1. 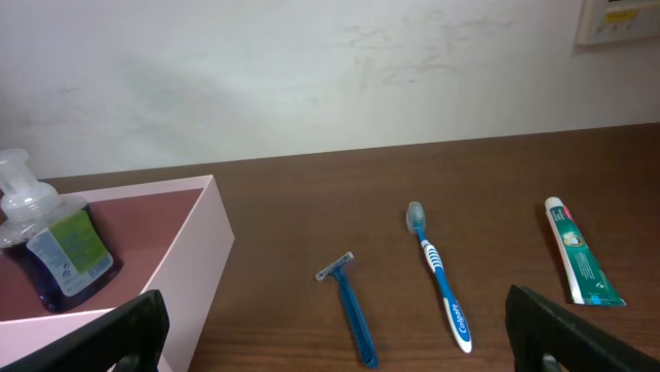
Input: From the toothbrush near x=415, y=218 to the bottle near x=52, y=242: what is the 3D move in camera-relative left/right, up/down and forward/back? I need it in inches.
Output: left: 14.7in; down: 0.7in; back: 2.3in
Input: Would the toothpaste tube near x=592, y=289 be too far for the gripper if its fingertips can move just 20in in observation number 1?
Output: nope
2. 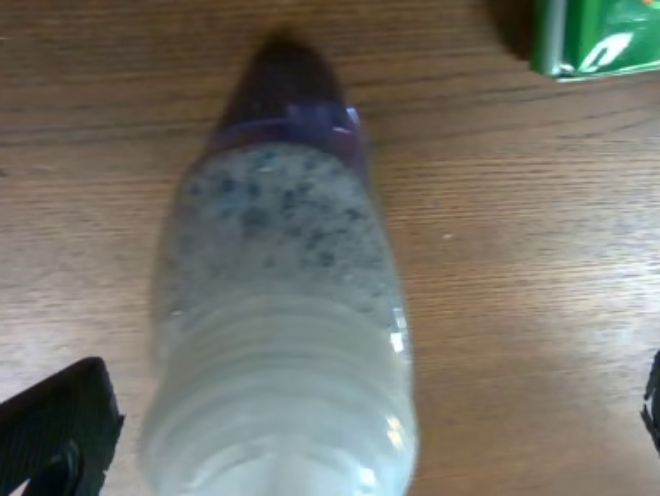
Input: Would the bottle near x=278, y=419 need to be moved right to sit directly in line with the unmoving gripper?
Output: yep
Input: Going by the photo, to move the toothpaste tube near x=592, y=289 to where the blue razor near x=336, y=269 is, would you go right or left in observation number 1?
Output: left
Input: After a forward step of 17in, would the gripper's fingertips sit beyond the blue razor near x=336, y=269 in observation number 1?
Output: yep
